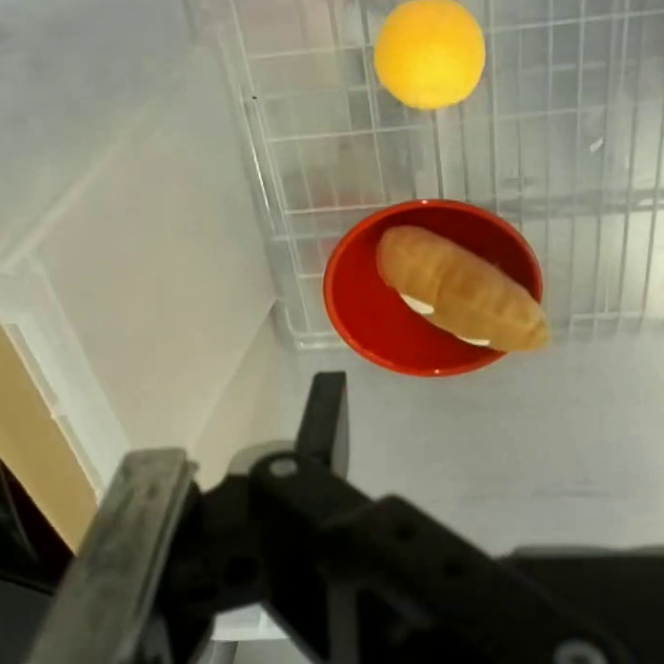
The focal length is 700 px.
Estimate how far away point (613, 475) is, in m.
0.486
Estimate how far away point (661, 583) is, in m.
0.091
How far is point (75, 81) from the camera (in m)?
0.316
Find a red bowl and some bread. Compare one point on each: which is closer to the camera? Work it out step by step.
Red bowl: at (383, 329), depth ~ 55.6 cm
Bread: at (455, 289), depth ~ 49.2 cm
Compare the depths: 49.2 < 55.6
Closer to the camera: bread
